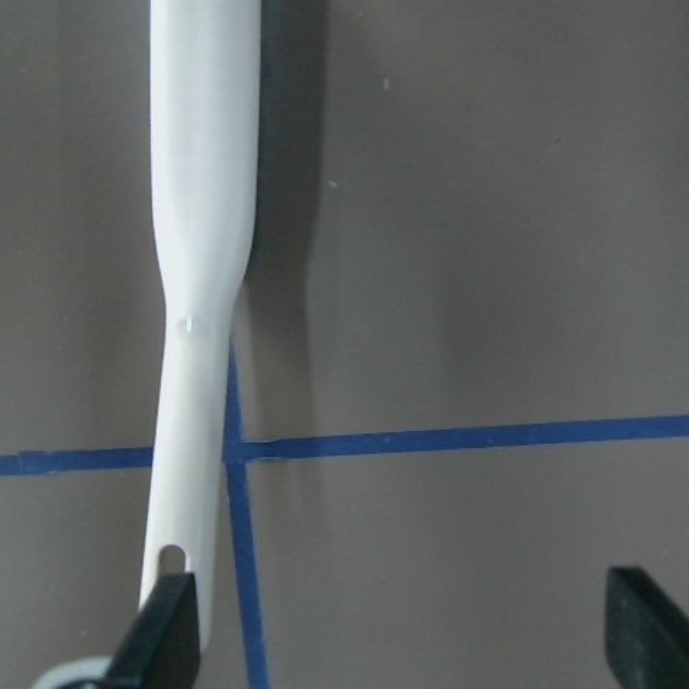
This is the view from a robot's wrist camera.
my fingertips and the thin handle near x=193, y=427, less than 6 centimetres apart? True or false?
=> false
